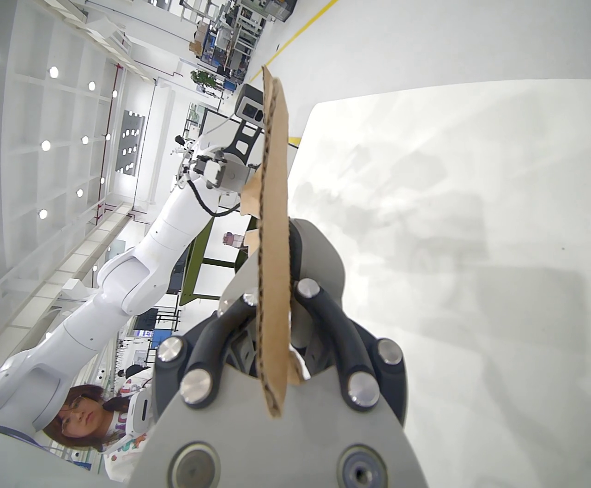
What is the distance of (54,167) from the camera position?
12.672 ft

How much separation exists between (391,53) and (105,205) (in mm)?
6889

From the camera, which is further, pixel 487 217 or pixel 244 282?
pixel 487 217

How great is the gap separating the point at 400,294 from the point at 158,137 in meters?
6.428

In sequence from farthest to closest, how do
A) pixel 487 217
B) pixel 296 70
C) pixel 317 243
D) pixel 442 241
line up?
pixel 296 70 > pixel 442 241 > pixel 487 217 > pixel 317 243

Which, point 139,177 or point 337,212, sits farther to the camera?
point 139,177

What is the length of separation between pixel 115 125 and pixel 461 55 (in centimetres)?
670.9

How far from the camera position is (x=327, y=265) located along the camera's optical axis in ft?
0.344

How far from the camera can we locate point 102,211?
5.332 m

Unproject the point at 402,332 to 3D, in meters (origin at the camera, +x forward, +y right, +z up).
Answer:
(0.257, 0.136, -0.126)

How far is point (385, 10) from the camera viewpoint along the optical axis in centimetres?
124.3

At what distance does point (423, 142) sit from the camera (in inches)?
11.02

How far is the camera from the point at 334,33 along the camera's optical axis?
166.2 centimetres

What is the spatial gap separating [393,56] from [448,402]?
150.4 centimetres

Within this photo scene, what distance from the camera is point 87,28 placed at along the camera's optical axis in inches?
120.37

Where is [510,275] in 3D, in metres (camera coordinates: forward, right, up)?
(0.176, 0.193, -0.040)

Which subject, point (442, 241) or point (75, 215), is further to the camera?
point (75, 215)

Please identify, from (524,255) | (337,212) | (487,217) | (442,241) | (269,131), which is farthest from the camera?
(337,212)

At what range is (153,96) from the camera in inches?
195.17

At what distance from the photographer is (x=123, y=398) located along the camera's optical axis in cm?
77.0

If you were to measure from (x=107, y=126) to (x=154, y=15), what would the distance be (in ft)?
9.305

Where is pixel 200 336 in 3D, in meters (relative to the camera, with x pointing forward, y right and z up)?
(0.070, -0.030, -0.035)

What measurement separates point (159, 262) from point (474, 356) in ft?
1.620
